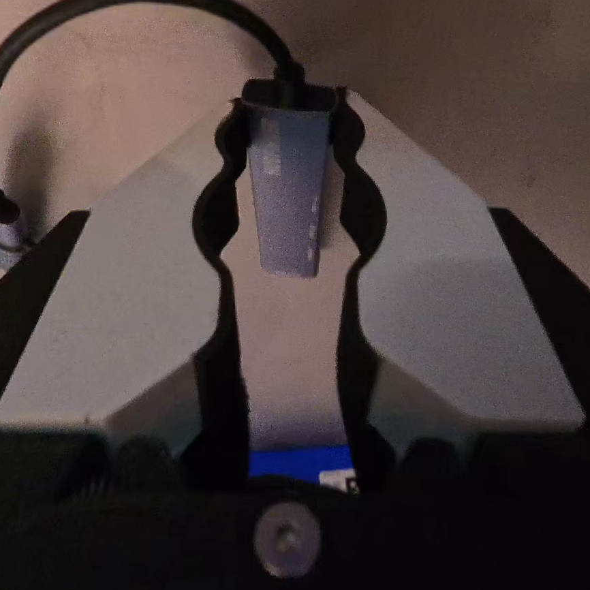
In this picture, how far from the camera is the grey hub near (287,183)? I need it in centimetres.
Somewhere near 15.2 centimeters.
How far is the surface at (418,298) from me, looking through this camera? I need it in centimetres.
Maybe 8.0 centimeters.
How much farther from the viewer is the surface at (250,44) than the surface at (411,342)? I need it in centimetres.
Just about 6.5 centimeters.
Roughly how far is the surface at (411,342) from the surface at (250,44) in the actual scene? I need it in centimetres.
Around 10.2 centimeters.
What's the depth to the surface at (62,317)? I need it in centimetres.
Roughly 7.8 centimeters from the viewpoint.
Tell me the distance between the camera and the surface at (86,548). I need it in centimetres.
The depth is 5.6 centimeters.
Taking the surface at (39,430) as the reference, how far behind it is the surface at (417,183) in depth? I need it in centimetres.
By about 3.1 centimeters.
